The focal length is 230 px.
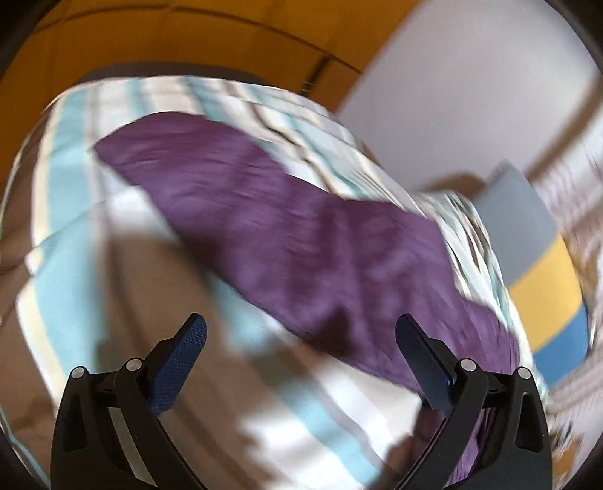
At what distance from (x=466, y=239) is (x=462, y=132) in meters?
0.770

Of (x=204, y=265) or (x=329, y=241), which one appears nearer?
(x=204, y=265)

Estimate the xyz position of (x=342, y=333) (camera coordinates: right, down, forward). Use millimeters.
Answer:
(27, 52, 142)

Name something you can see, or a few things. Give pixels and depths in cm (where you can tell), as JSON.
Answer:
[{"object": "jacket", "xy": [302, 234], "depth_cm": 17.1}, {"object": "striped bed", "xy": [75, 189]}]

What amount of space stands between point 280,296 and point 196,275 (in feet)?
0.174

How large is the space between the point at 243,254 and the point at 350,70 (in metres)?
1.382

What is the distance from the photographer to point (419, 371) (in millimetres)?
77

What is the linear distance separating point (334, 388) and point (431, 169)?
126.6cm

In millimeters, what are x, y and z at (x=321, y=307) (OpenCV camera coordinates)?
(13, 35, 144)

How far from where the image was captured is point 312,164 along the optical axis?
0.279 m

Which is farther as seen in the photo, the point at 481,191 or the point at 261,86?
the point at 481,191

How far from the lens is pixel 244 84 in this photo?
36.0cm

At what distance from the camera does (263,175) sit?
0.601ft

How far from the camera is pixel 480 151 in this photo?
831 mm

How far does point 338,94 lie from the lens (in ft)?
3.795

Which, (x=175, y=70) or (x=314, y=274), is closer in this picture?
(x=314, y=274)

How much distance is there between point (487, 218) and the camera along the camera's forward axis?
2.216ft

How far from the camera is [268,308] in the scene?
13.9 centimetres
